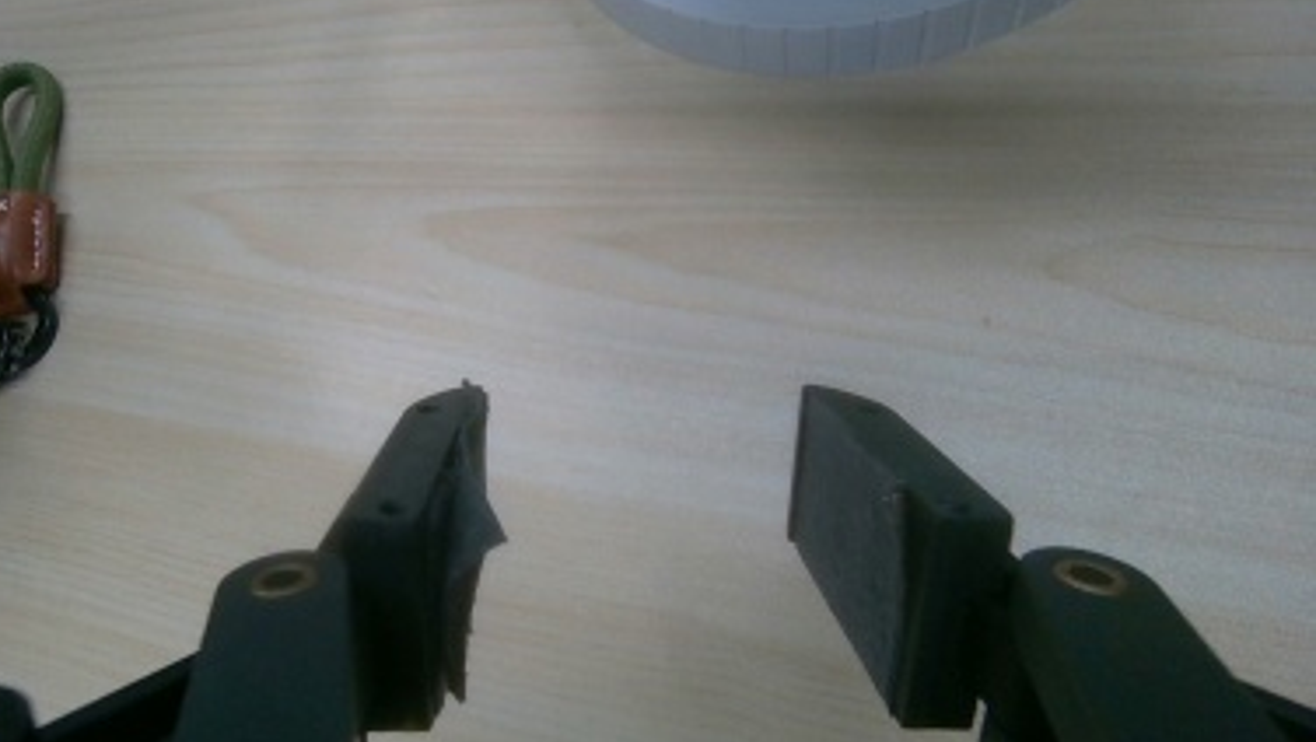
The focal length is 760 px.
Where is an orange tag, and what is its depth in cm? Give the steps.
Position in the image: (15, 215)
Edge pixels: (14, 193), (24, 312)
Size in the image = √((24 − 14)² + (312 − 193)²) = 119 px
Real size ≈ 3.9 cm
Depth = focal length × real size ÷ size in the image = 760 × 3.9 ÷ 119 = 24.9 cm
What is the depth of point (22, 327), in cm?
23.7
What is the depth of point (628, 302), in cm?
18.0
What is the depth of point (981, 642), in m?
0.073
